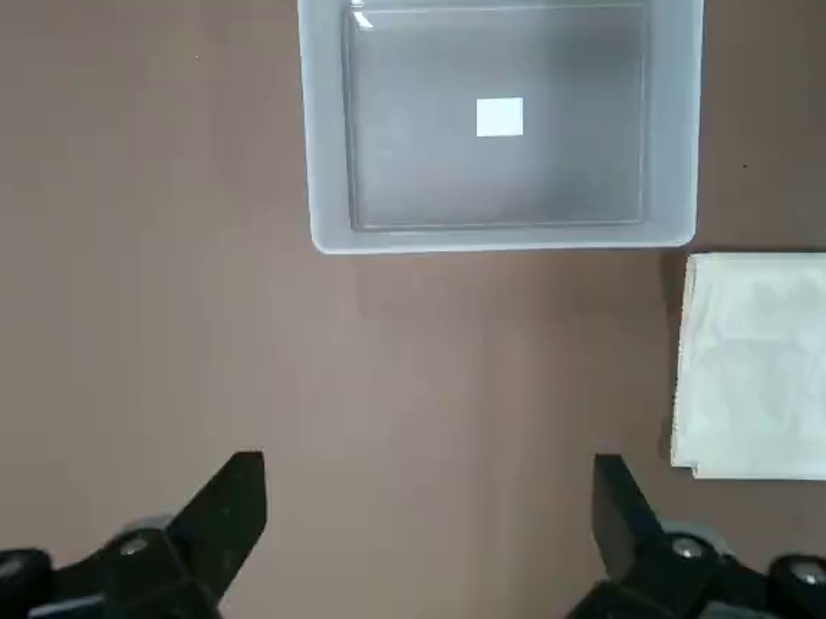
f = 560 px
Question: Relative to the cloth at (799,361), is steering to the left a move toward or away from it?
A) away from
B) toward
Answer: A

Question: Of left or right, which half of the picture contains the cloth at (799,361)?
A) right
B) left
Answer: A

